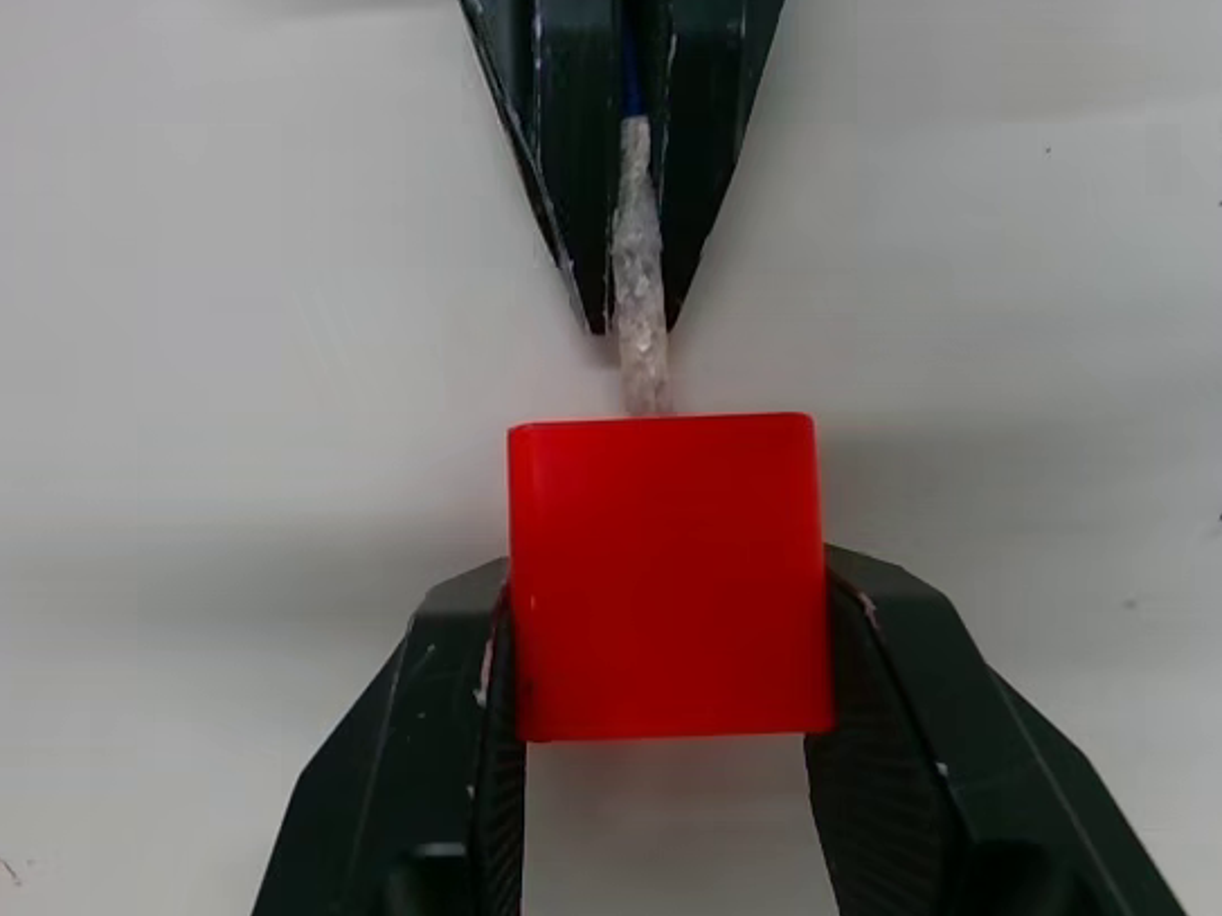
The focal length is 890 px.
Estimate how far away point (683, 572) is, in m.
0.078
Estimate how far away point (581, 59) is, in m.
0.085
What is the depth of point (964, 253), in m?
0.109
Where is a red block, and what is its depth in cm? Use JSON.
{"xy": [667, 548], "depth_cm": 7.9}
